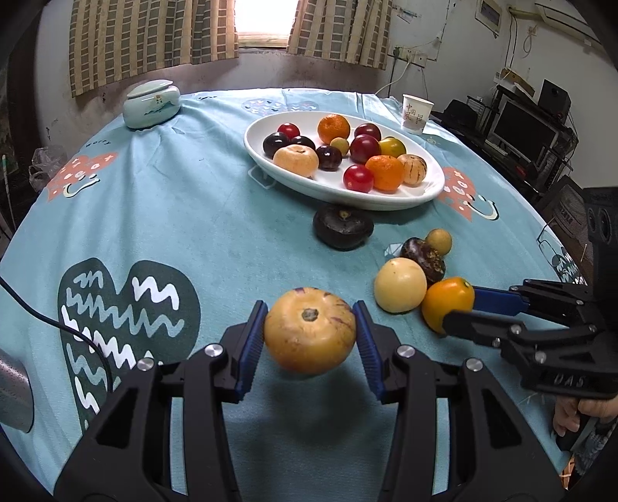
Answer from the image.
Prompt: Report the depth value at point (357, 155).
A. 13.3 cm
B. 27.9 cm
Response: B.

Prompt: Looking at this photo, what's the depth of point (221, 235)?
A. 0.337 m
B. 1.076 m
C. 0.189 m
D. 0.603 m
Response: C.

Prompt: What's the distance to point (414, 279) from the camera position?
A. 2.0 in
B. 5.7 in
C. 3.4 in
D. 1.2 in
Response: B.

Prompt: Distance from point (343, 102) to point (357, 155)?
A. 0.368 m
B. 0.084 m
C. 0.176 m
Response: A.

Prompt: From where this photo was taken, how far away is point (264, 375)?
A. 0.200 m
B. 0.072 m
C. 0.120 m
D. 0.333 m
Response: C.

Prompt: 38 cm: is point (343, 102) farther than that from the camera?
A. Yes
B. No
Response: A.

